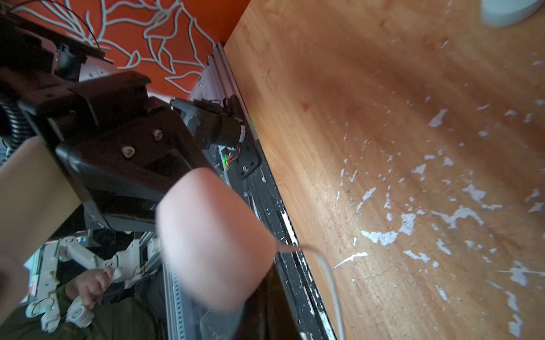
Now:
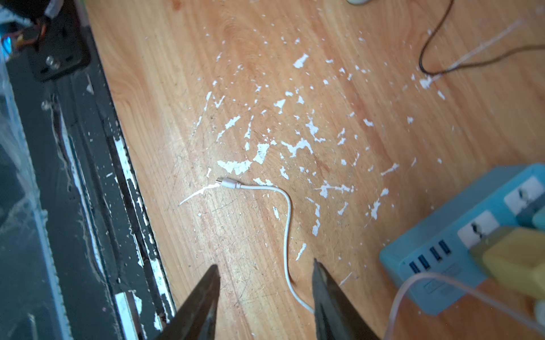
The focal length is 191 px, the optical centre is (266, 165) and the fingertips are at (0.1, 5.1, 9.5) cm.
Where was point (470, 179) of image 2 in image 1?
out of view
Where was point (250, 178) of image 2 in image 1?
[400, 250]
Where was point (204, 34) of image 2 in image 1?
[329, 122]
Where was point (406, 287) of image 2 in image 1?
out of view
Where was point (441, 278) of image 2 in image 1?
out of view
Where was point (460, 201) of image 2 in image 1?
out of view
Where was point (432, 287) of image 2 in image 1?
out of view
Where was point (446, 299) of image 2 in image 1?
out of view
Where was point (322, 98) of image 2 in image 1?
[483, 154]
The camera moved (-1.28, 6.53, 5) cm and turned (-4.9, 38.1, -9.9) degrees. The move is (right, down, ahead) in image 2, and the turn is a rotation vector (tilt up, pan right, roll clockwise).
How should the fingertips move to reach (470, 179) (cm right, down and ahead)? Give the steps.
Match in image 1: out of view, so can't triangulate
Depth ≈ 19.9 cm
Right of the camera ≈ 21.3 cm
Down from the camera ≈ 1.3 cm
From the fingertips = (right, down, depth) - fingertips = (21.3, 1.3, 19.9) - (0.1, 5.1, 9.5) = (21.2, -3.8, 10.4) cm
Between the fingers? no
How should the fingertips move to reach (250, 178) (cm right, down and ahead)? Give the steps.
Match in image 1: (400, 250)
Lens distortion: small, but non-square pixels can throw off triangulation
Depth ≈ 21.5 cm
Right of the camera = (x - centre x) * depth / focal length = (250 - 266) * 21.5 / 191 = -1.8 cm
Down from the camera = (y - centre y) * depth / focal length = (178 - 165) * 21.5 / 191 = 1.5 cm
From the fingertips = (right, down, depth) - fingertips = (-1.8, 1.5, 21.5) - (0.1, 5.1, 9.5) = (-1.9, -3.6, 12.0) cm
Between the fingers? no
